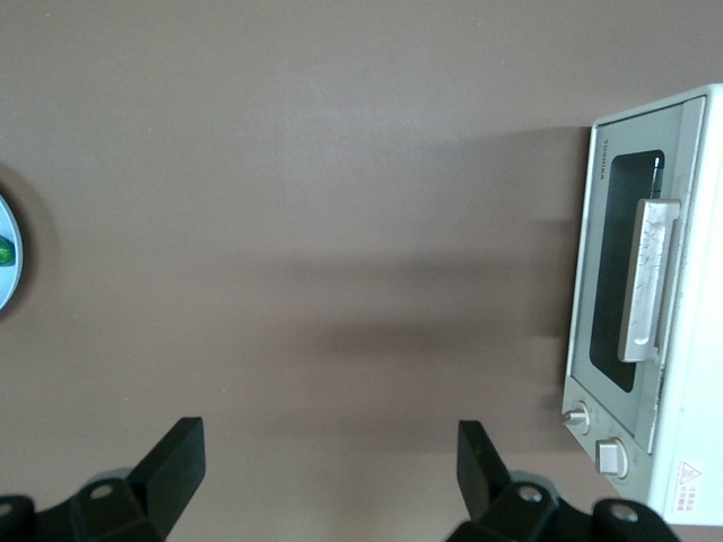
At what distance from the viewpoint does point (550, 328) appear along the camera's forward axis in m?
0.554

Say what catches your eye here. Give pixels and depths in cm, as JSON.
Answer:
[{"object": "oven door", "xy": [616, 374], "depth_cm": 42.5}]

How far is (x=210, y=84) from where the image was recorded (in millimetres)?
505

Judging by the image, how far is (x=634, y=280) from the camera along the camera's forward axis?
34.9 centimetres

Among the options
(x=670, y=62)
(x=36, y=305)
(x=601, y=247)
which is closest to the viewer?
(x=601, y=247)

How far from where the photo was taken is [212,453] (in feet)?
1.943

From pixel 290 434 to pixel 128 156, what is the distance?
0.409 m

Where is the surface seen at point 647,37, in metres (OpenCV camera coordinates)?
(0.320, -0.267, 0.491)

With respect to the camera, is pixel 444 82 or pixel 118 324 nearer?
pixel 444 82

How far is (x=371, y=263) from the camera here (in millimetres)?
542

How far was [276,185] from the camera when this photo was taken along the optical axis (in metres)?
0.525

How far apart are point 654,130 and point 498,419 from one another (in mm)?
388

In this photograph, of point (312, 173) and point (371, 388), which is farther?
point (371, 388)

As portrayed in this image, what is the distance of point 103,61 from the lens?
50.1cm

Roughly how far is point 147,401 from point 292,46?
19.17 inches

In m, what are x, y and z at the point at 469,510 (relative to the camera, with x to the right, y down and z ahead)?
(0.029, 0.067, 0.122)

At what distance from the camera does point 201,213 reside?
0.533m

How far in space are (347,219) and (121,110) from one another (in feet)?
0.974
